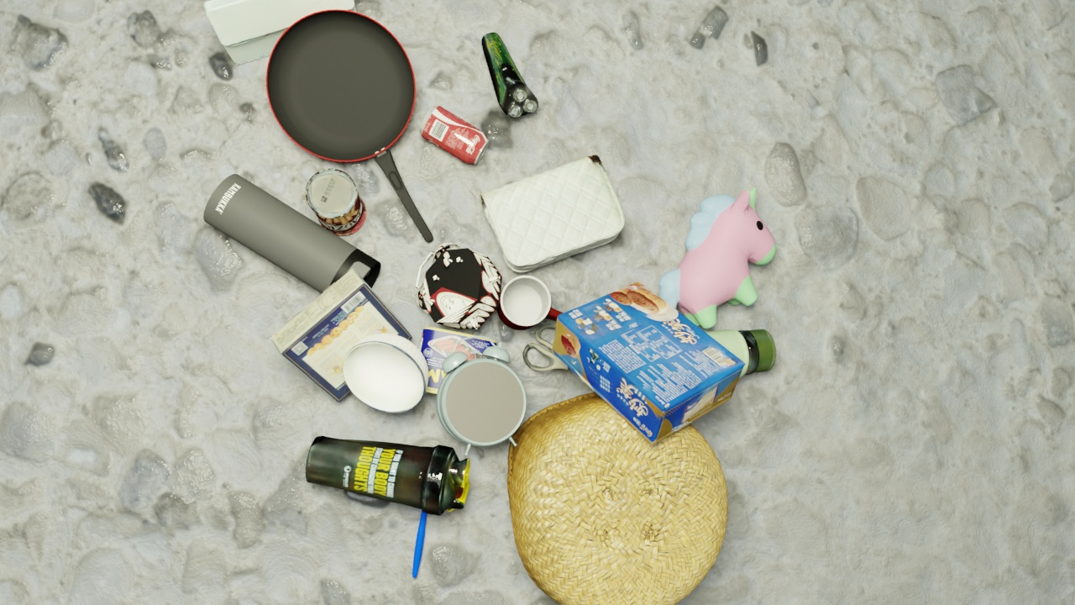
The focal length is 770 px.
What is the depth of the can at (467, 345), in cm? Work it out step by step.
Endpoints: (421, 344), (496, 344)
Real span ≈ 10.9 cm
Span in the image = 496 - 421 = 75 px
Depth = focal length × real span / span in the image = 770 × 10.9 / 75 = 111.9 cm
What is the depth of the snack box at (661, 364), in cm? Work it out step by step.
Endpoints: (588, 302), (709, 411)
Real span ≈ 21.6 cm
Span in the image = √((709 - 588)² + (411 - 302)²) = 163 px
Depth = focal length × real span / span in the image = 770 × 21.6 / 163 = 102.0 cm
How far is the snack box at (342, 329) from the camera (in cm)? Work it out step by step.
Endpoints: (303, 373), (381, 301)
Real span ≈ 14.7 cm
Span in the image = √((381 - 303)² + (373 - 301)²) = 106 px
Depth = focal length × real span / span in the image = 770 × 14.7 / 106 = 106.8 cm
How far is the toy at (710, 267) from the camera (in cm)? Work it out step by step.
Endpoints: (755, 189), (688, 318)
Real span ≈ 21.8 cm
Span in the image = √((755 - 688)² + (318 - 189)²) = 145 px
Depth = focal length × real span / span in the image = 770 × 21.8 / 145 = 115.8 cm
